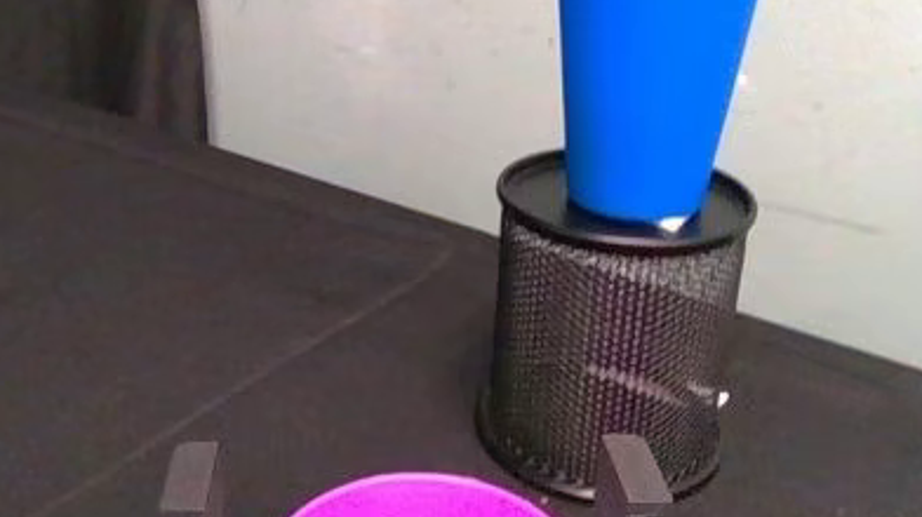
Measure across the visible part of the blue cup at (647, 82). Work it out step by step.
Actual span ≈ 5.1 cm
Opposite edges: (563, 82), (735, 82)
Span in the image = 735 − 563 = 172 px
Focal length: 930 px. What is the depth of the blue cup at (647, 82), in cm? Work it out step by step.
Distance = focal length × actual span ÷ span in the image = 930 × 5.1 ÷ 172 = 27.6 cm
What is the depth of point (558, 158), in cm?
35.0
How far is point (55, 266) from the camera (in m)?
0.482
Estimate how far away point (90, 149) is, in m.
0.661
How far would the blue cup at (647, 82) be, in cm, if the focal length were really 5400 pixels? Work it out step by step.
Distance = focal length × actual span ÷ span in the image = 5400 × 5.1 ÷ 172 = 160.1 cm
